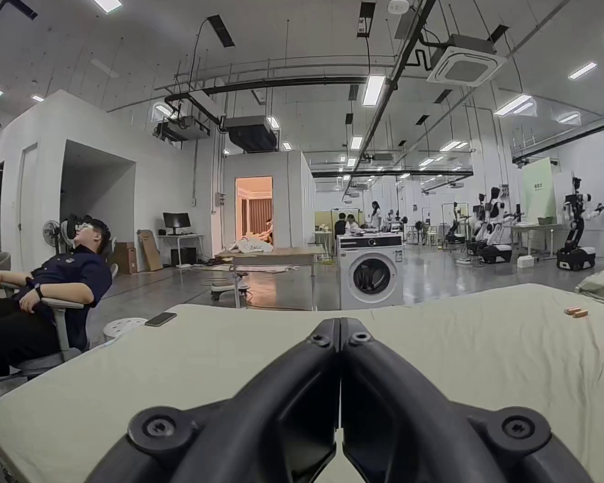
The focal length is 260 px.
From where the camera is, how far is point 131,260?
4736 millimetres

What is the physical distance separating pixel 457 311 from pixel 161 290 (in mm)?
3969

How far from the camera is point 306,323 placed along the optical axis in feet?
3.481

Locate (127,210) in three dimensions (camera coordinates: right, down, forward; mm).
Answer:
(-3795, -548, 4850)

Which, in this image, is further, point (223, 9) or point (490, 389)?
point (223, 9)

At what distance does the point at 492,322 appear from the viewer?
785 mm

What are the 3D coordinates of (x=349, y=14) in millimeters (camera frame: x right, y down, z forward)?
(842, -4698, 3909)

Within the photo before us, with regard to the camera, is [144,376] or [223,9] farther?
[223,9]

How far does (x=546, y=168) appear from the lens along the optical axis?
3511 millimetres

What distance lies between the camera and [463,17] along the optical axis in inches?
129.04

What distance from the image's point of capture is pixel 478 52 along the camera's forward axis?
92.49 inches

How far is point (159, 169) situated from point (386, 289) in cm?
584.0

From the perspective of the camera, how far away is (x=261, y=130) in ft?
19.446

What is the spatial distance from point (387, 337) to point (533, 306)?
689 millimetres

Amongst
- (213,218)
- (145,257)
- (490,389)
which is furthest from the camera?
(213,218)

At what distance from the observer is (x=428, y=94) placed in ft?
22.627

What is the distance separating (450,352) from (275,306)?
2577mm

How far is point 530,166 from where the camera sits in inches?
161.08

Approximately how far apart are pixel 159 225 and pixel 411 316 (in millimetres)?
6113

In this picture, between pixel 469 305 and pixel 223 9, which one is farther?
pixel 223 9

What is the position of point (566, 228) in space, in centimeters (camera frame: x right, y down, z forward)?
(481.0, -5.6, 306.3)

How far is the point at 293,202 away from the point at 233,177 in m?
1.985

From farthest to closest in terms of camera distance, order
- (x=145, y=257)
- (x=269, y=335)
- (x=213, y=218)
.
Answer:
(x=213, y=218) → (x=145, y=257) → (x=269, y=335)
